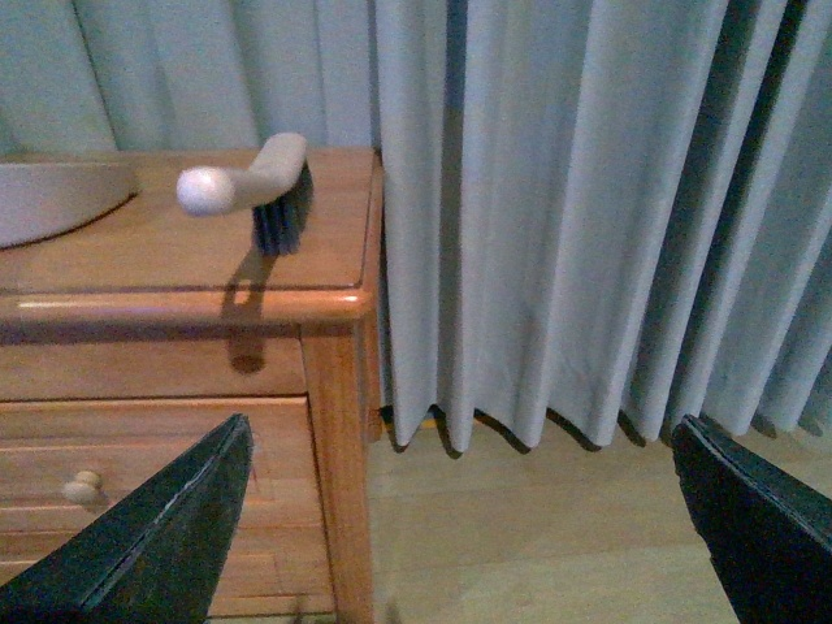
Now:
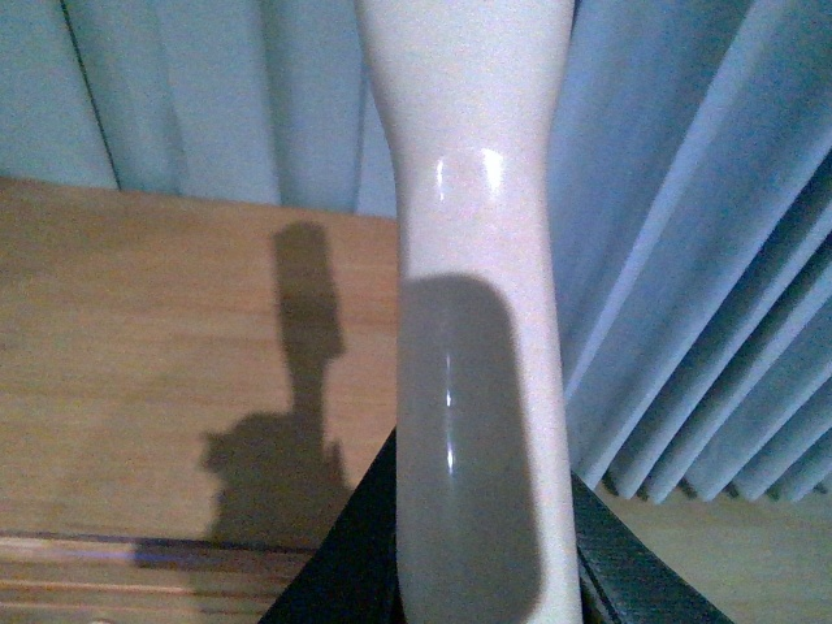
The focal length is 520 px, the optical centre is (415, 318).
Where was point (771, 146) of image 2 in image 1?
[671, 51]
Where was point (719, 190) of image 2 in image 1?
[639, 101]
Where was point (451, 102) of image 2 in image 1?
out of view
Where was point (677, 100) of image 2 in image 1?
[576, 22]
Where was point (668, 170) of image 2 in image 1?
[582, 82]
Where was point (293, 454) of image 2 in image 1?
hidden
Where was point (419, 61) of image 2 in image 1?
out of view
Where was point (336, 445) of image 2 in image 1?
hidden
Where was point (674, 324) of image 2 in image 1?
[635, 240]
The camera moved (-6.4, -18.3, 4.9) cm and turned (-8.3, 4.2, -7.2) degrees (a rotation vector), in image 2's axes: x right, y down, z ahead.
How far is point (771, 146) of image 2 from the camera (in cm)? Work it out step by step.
Match in image 1: (671, 51)
Lens distortion: small
Without the rotation = (671, 51) rotated by (8.3, -4.2, 7.2) degrees = (682, -5)
Parallax in y = -5 - 146 = -151 px
Pixels from centre = -5 - 318 = -323 px
Depth = (focal length * move down - pixels from centre * move ahead) / parallax = (520 * (-18.3) - (-323) * 4.9) / (-151) = (-9516 - (-1582.7)) / (-151) = -7933.3 / (-151) = 52.5 cm
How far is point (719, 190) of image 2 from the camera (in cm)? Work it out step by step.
Match in image 1: (639, 101)
Lens distortion: small
Without the rotation = (639, 101) rotated by (8.3, -4.2, 7.2) degrees = (640, 45)
Parallax in y = 45 - 190 = -145 px
Pixels from centre = 45 - 318 = -273 px
Depth = (focal length * move down - pixels from centre * move ahead) / parallax = (520 * (-18.3) - (-273) * 4.9) / (-145) = (-9516 - (-1337.7)) / (-145) = -8178.3 / (-145) = 56.4 cm
